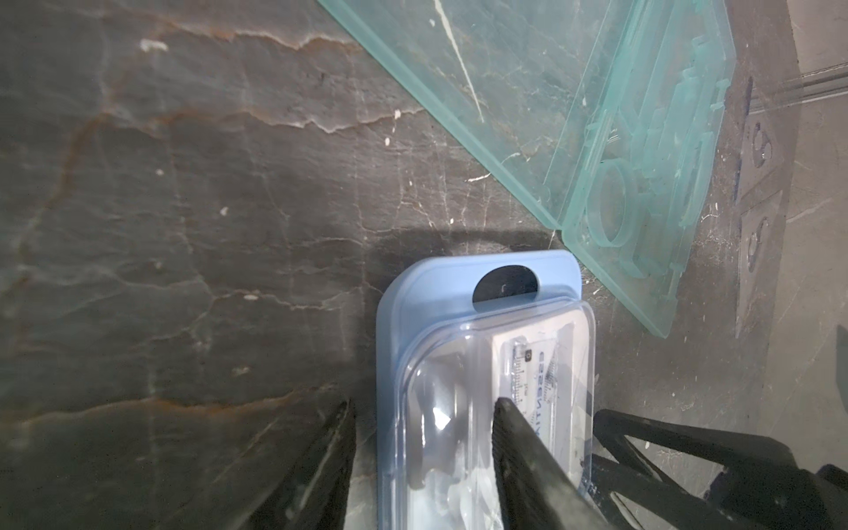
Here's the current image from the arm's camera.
Should you shift left or right to be lined up with the lid at pixel x=534, y=78? Right.
Still short of the lid at pixel x=534, y=78 after the jaws advance 40 millimetres straight ahead? Yes.
From the end effector's own viewpoint, up or down to point at the lid at pixel x=534, y=78? Up.
